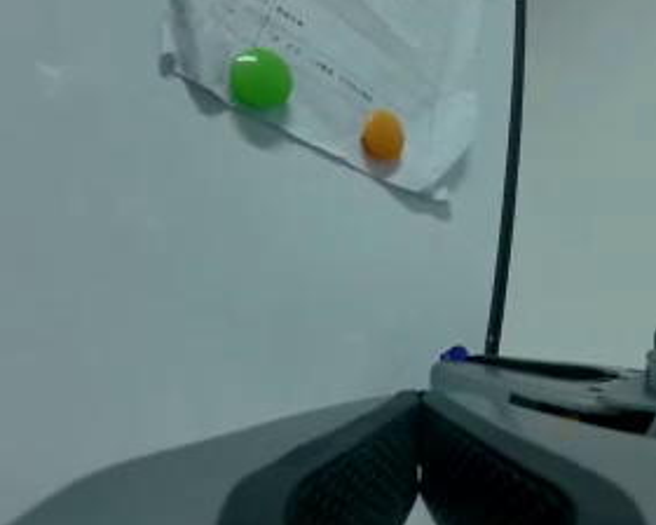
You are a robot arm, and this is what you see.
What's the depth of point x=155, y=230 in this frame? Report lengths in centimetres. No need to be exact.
That's 14cm.

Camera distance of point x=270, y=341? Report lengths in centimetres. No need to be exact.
It's about 17cm away.

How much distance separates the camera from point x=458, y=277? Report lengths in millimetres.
244mm from the camera.

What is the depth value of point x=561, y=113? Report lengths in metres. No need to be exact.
Roughly 0.86m.

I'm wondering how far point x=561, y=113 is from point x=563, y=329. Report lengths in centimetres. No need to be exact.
About 66cm, straight-line.

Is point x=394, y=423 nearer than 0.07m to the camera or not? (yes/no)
no

